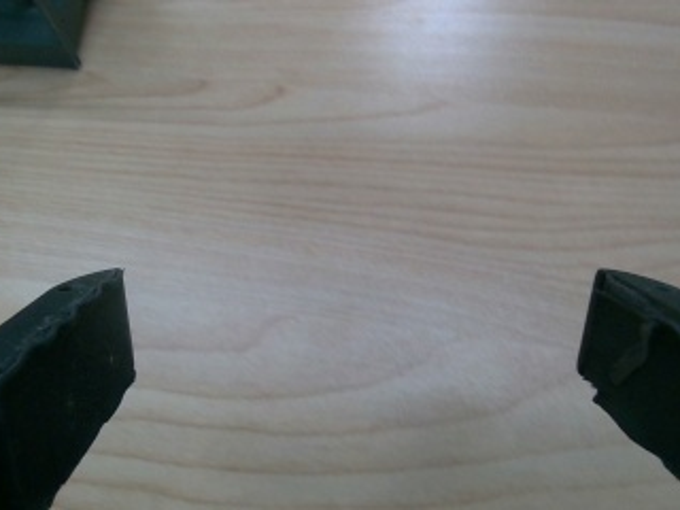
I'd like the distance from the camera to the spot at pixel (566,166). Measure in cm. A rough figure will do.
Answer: Approx. 17 cm.
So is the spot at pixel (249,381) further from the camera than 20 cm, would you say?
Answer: No.
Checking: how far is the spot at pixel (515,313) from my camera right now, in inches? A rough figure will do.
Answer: Approx. 6 in.
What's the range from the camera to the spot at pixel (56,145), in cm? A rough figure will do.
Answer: Approx. 18 cm.
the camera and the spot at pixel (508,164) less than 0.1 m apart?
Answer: No.
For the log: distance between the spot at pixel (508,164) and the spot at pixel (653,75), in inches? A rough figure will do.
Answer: Approx. 3 in.
